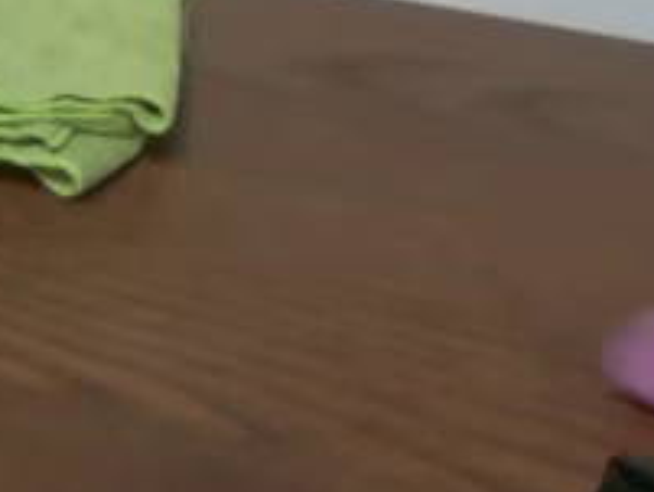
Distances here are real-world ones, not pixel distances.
Query: What's the length of the vector from the spot at pixel column 346, row 203 to the spot at pixel column 60, row 40? No need to be exact. Reply in plain English.
Result: The spot at pixel column 346, row 203 and the spot at pixel column 60, row 40 sit about 14 cm from each other.
Query: distance the spot at pixel column 421, row 369 and the spot at pixel column 66, row 226
No need to be exact. Reply in plain English.
Result: From the spot at pixel column 421, row 369 to the spot at pixel column 66, row 226 it is 14 cm.
Query: Need depth of the spot at pixel column 24, row 421 from the camera. No need to be exact. Reply in plain English.
Result: Looking through the camera, the spot at pixel column 24, row 421 is about 32 cm away.
